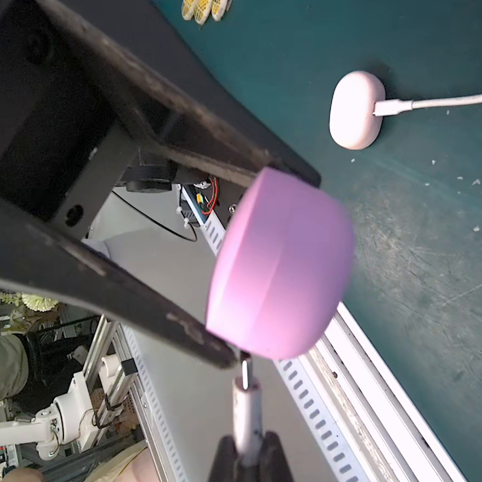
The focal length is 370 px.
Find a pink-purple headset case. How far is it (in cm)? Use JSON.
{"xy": [279, 272], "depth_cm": 7.1}
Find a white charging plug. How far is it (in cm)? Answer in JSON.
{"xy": [247, 407], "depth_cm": 8.7}
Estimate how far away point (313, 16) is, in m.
0.36
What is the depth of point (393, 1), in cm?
30.1
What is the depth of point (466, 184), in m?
0.27
